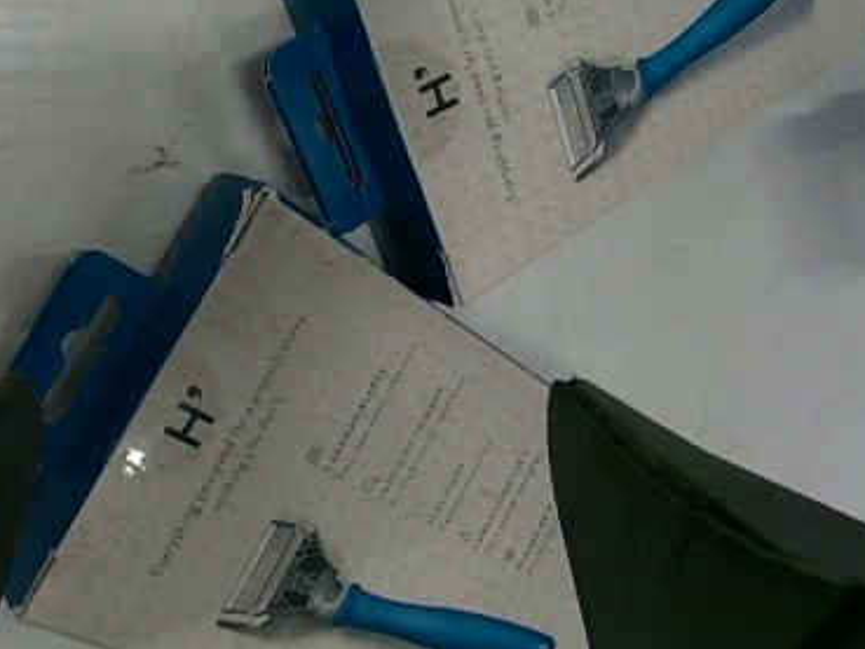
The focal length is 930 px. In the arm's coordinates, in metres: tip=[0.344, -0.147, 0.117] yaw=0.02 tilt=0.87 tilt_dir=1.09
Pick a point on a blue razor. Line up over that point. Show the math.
Blue razor: pixel (289, 579)
Going straight down, the gripper lands at: (147, 313)
Gap right in the image: about 0.032 m
Gap up in the image: about -0.071 m
Image right, in the arm's axes = (cos(yaw), sin(yaw)) = (cos(0.02), sin(0.02)) = (1.000, 0.020)
Image up, in the arm's axes = (-sin(yaw), cos(yaw)) = (-0.020, 1.000)
Move = gap right * image right + gap up * image up = 0.032 * (1.000, 0.020) + (-0.071) * (-0.020, 1.000) = (0.033, -0.070) m
Goal = tip + move = (0.344, -0.147) + (0.033, -0.070) = (0.377, -0.217) m
Length of the move = sqrt(0.033^2 + (-0.070)^2) = 0.077 m
Already lined up (within 0.02 m)? 0.077 >= 0.02, so no
